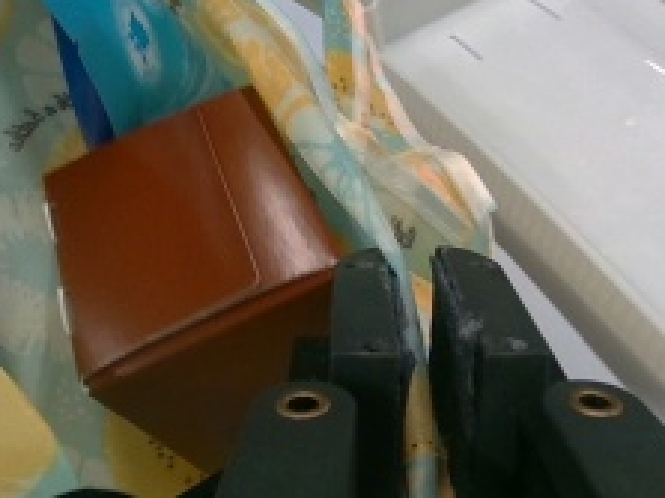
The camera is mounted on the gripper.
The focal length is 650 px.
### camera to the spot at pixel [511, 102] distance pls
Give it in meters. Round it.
About 0.39 m from the camera.

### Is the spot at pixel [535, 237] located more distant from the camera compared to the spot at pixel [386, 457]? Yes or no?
yes

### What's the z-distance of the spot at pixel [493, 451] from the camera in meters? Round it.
Depth: 0.08 m.

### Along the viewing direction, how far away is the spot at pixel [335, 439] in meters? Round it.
Looks like 0.07 m.

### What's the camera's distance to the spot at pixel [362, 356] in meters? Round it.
Maybe 0.08 m.

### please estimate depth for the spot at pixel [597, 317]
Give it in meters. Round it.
Its depth is about 0.29 m.

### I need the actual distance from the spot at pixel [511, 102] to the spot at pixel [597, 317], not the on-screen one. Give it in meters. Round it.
Best guess: 0.16 m.

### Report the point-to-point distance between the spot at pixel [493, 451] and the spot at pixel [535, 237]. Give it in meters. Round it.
About 0.25 m apart.

